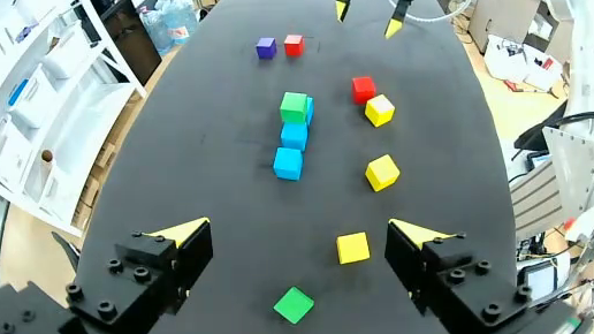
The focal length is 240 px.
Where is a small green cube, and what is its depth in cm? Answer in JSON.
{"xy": [295, 302], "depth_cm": 21.0}
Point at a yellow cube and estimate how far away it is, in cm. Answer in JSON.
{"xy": [382, 172], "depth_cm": 28.0}
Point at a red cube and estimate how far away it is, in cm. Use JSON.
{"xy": [364, 91], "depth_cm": 35.7}
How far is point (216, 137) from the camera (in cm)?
37.0
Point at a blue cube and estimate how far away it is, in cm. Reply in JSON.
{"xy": [288, 162], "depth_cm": 30.4}
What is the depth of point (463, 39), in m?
1.683
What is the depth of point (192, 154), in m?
0.355
